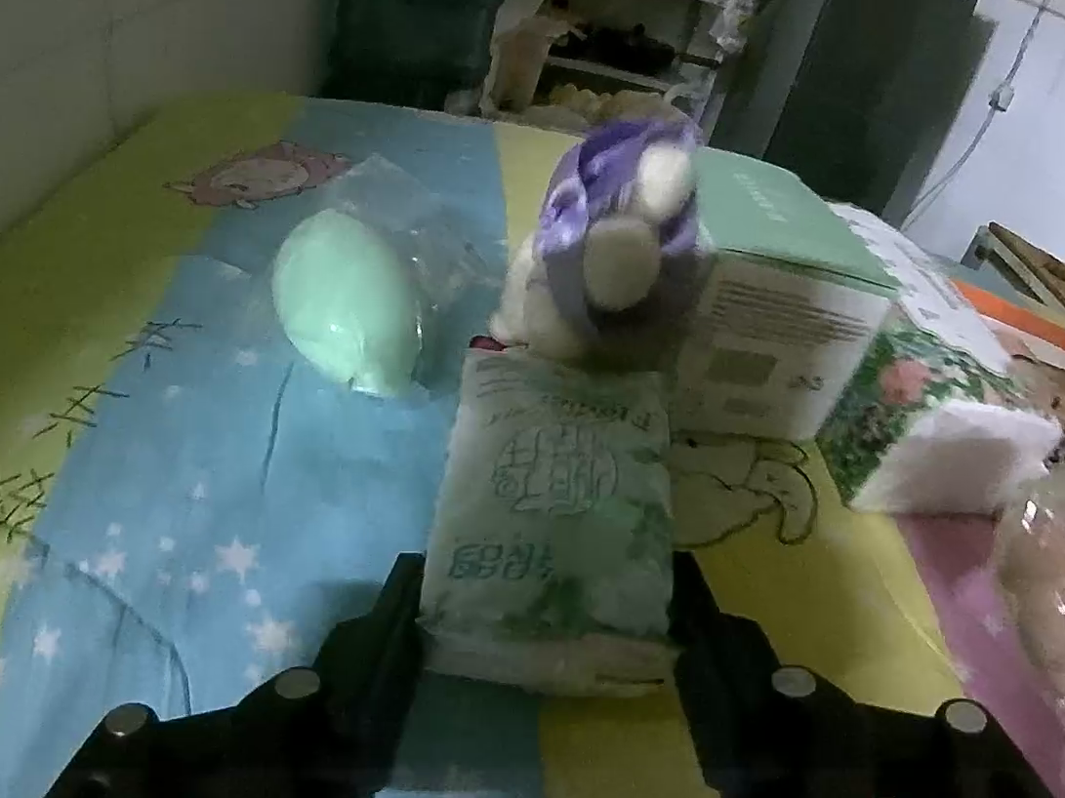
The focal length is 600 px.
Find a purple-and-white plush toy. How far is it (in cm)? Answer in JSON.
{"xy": [614, 249], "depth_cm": 11.9}
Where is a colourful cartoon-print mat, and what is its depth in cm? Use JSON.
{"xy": [97, 512], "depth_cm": 11.8}
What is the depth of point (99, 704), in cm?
8.8
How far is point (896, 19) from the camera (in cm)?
135.5
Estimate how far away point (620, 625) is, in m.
0.097
